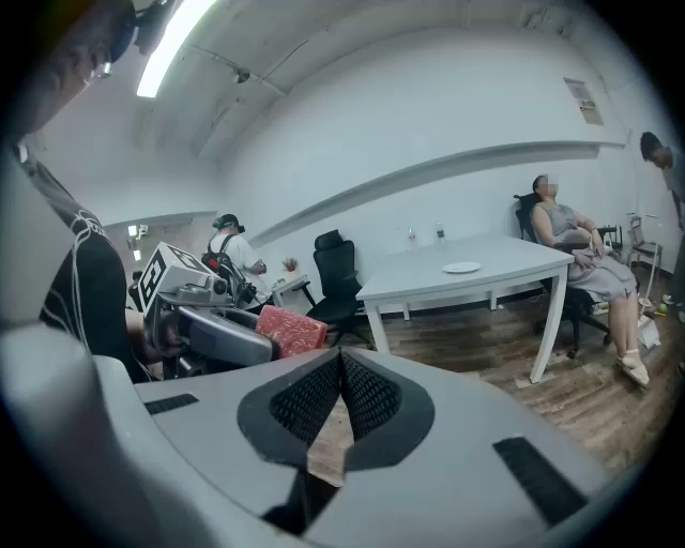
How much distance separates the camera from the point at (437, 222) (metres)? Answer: 1.33
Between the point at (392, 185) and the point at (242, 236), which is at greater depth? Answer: point at (242, 236)
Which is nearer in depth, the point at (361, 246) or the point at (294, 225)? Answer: point at (361, 246)
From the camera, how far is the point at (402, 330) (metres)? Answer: 1.52
